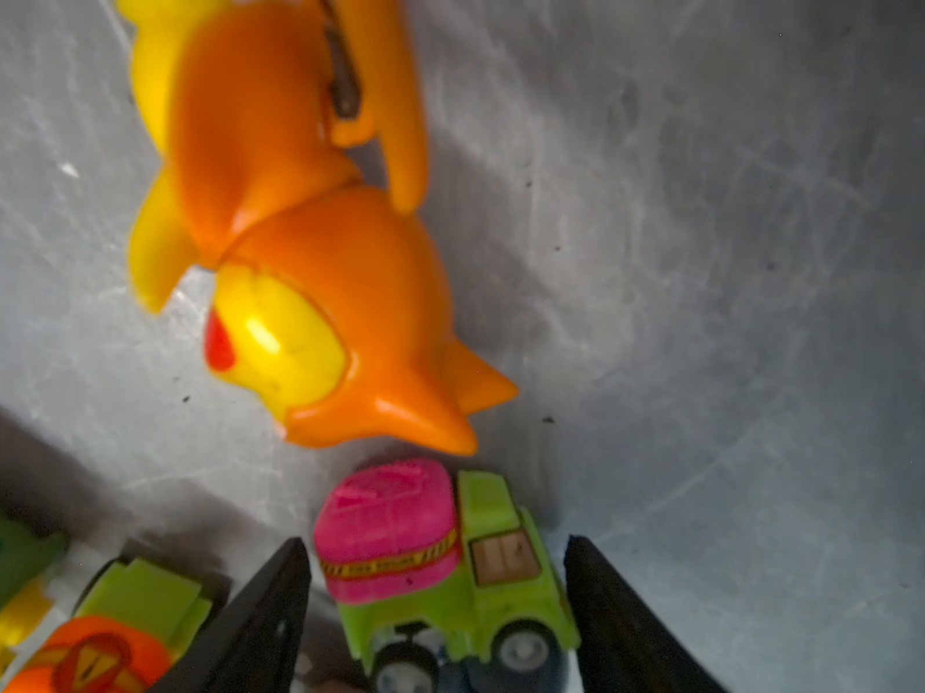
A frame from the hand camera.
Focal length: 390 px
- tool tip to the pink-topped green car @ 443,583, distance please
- 2.0 cm
